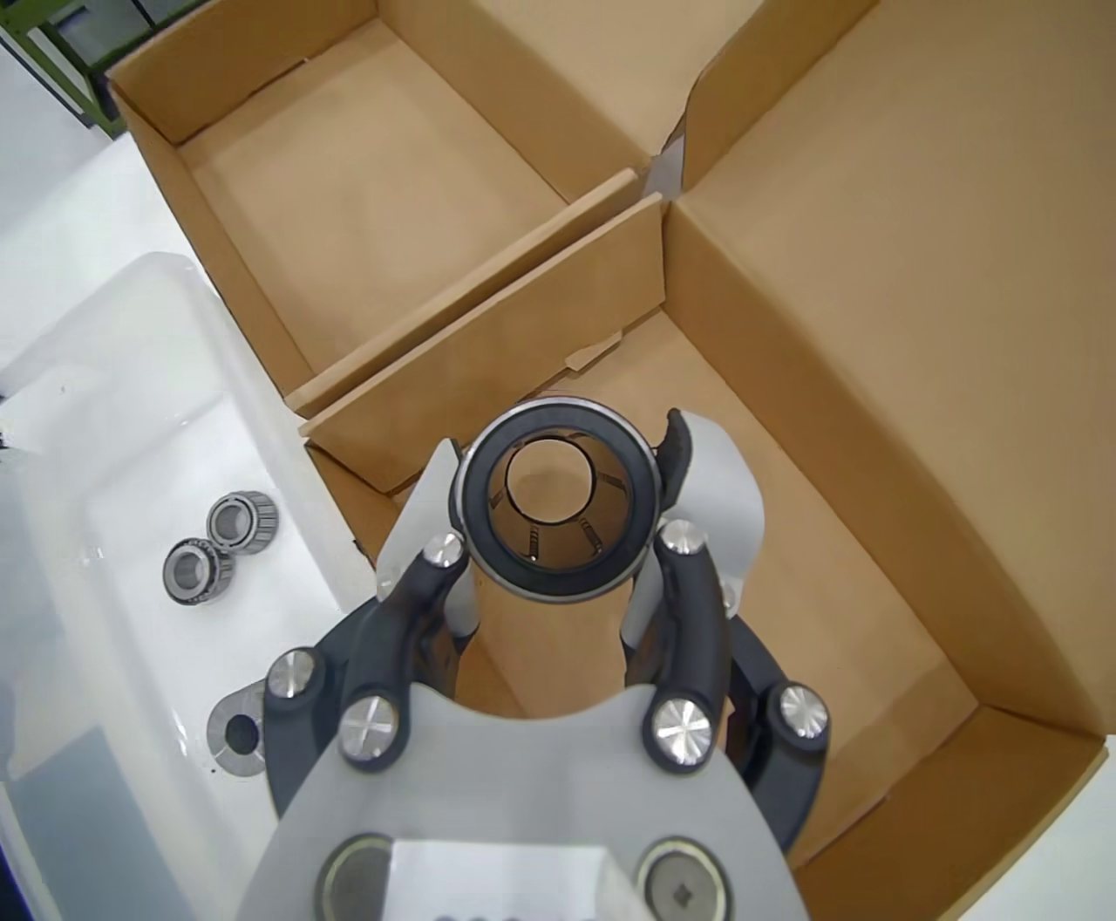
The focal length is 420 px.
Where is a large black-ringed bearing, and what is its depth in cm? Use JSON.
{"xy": [571, 420], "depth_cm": 10.6}
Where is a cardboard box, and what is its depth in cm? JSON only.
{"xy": [881, 269], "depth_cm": 15.7}
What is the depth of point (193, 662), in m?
0.23
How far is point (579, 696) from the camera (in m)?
0.21
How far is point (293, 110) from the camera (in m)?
0.30
